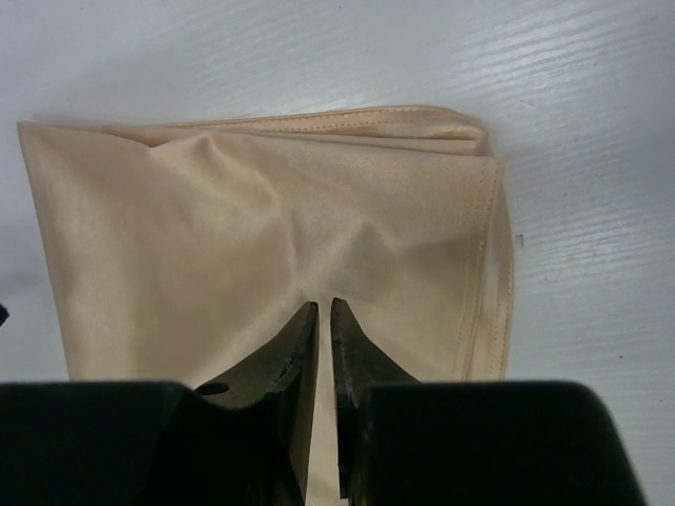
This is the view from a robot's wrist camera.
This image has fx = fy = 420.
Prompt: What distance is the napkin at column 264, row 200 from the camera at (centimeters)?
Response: 20.4 centimetres

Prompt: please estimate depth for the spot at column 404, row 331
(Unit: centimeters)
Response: 20.6 centimetres

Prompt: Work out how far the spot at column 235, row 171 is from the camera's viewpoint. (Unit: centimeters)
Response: 20.3 centimetres

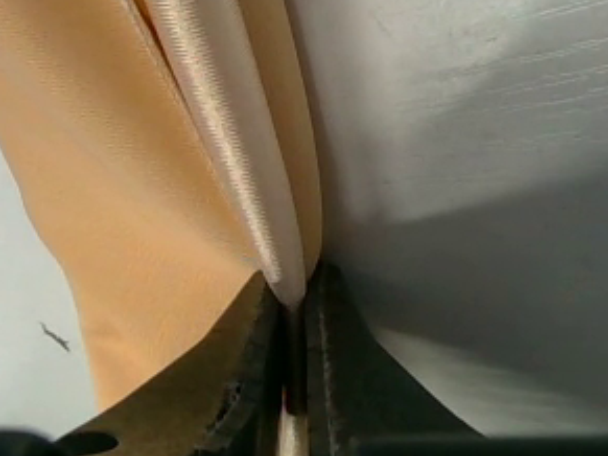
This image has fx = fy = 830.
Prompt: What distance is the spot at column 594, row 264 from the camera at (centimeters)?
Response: 11.2 centimetres

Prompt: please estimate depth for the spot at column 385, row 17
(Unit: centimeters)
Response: 11.0 centimetres

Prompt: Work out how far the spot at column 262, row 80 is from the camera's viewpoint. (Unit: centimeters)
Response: 12.1 centimetres

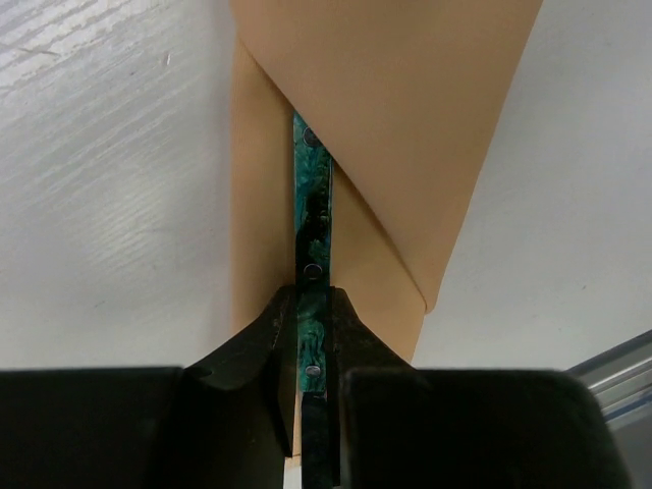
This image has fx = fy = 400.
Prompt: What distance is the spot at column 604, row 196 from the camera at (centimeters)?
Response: 18.0 centimetres

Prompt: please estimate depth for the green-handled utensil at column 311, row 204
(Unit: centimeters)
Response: 13.0 centimetres

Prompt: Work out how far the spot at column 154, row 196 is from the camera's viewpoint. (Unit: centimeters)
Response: 13.2 centimetres

